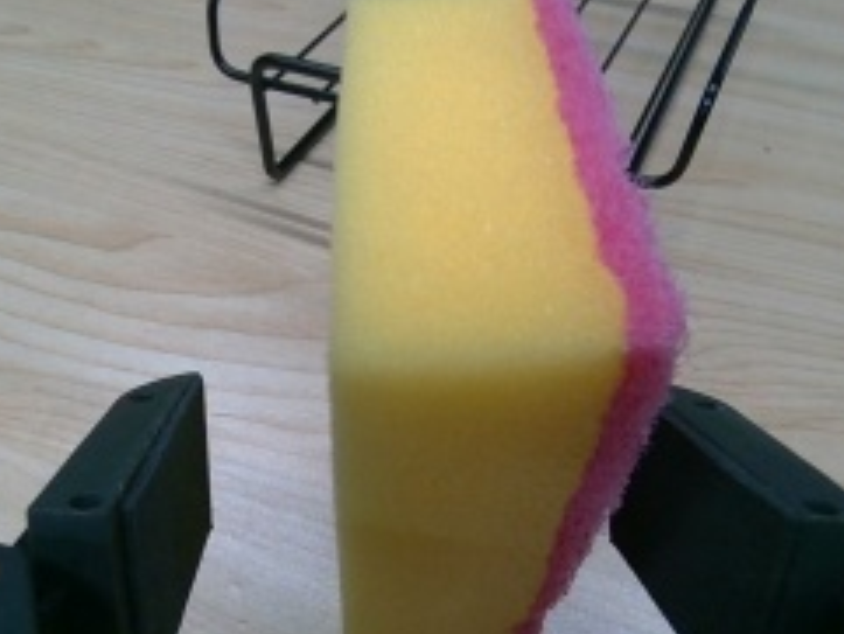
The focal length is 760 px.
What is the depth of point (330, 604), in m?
0.164
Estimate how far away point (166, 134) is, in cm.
27.6
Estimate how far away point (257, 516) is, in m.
0.177
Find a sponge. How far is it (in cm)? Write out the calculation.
Pixel: (506, 334)
Opposite edges: (330, 360), (674, 360)
Apparent span = 674 - 330 = 344 px
Real span ≈ 2.8 cm
Depth = focal length · real span / apparent span = 760 · 2.8 / 344 = 6.2 cm
